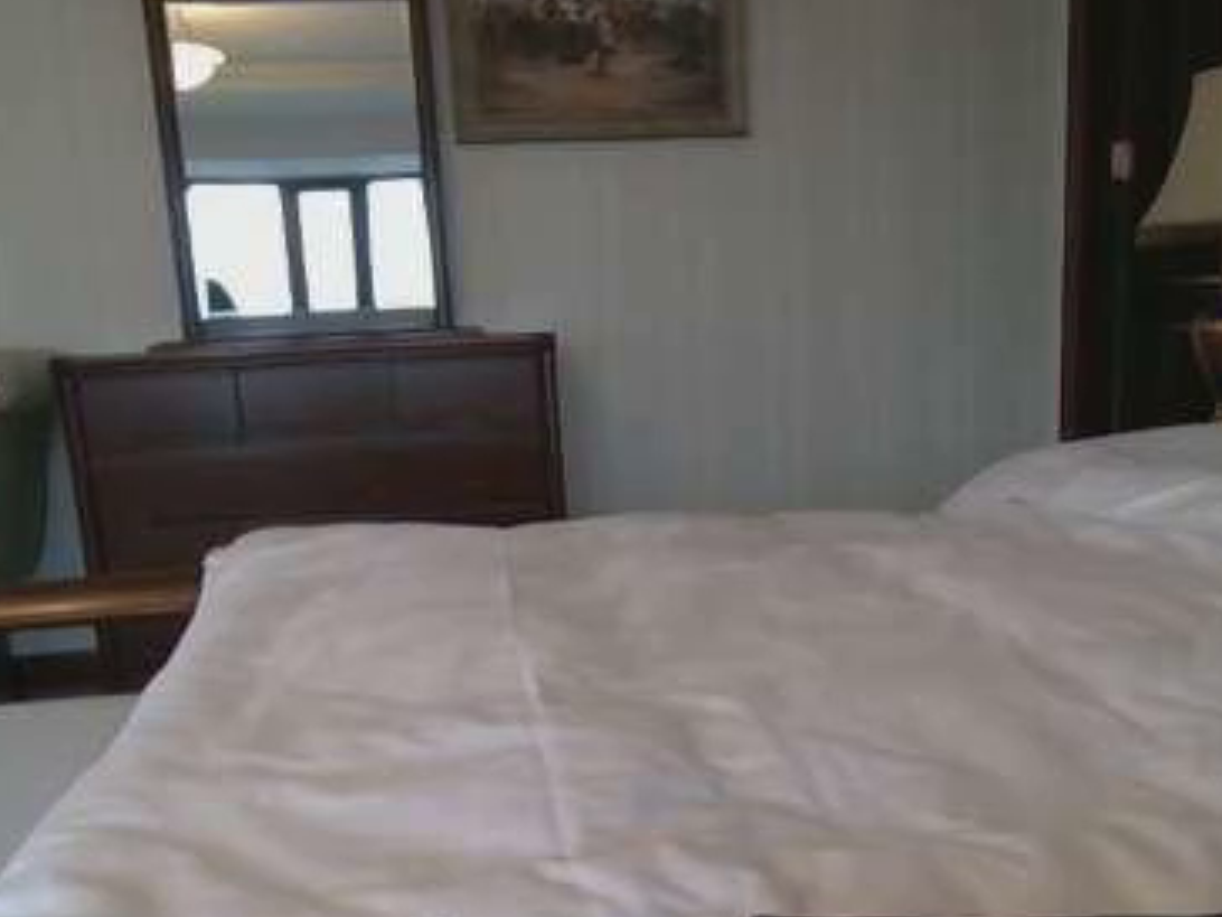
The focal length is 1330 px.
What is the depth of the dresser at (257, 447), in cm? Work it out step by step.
True span ~ 112.4 cm
Opposite edges: (75, 467), (555, 416)
Span in the image = sqrt((555 - 75)**2 + (467 - 416)**2) = 483 px
Distance from the camera = focal length * true span / span in the image = 1330 * 112.4 / 483 = 309.5 cm
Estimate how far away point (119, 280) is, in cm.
340.7
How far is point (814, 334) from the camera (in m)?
3.83
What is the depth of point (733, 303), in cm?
376.0
